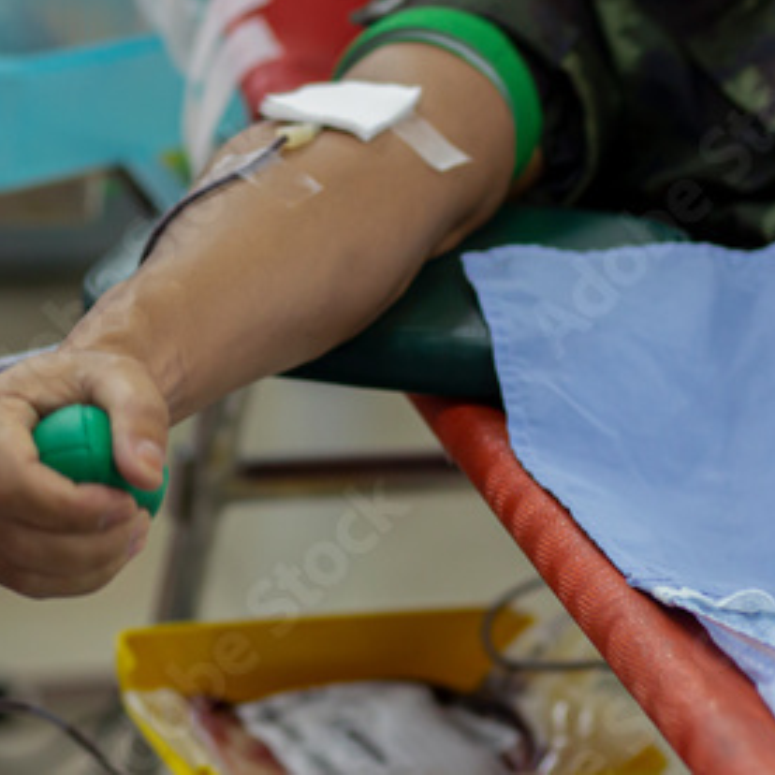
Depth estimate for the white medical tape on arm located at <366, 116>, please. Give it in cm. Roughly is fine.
131
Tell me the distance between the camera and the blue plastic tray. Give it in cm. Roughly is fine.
167
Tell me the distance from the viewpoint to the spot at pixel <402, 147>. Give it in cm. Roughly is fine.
132
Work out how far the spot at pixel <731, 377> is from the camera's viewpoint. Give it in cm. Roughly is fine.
130
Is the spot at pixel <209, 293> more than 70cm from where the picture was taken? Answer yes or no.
yes
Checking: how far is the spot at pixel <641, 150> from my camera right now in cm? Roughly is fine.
147
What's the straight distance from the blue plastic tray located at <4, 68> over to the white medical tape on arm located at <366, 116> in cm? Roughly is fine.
43
